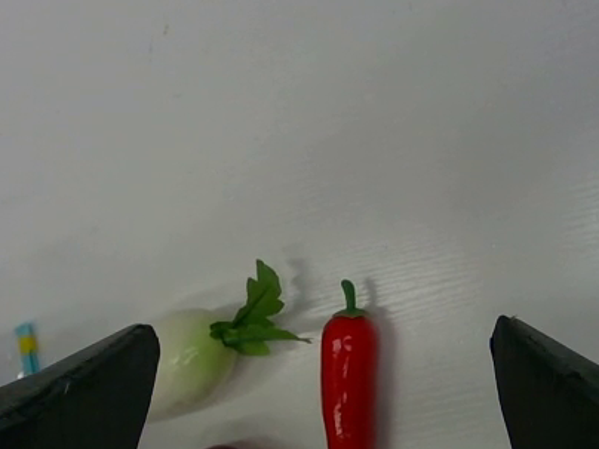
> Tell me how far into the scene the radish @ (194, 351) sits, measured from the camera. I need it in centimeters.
33.7 cm
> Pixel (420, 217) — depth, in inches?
13.0 in
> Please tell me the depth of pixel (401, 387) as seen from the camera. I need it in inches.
12.9 in
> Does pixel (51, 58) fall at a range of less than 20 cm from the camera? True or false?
false
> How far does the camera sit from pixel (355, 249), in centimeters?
34.8 cm
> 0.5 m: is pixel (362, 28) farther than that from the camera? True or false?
false
